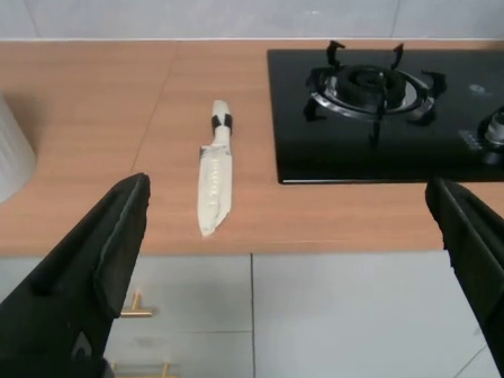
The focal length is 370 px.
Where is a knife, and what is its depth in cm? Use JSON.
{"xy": [213, 173], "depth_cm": 47.1}
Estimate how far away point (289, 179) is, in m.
0.486
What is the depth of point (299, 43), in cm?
81.2
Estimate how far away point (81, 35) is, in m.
0.850
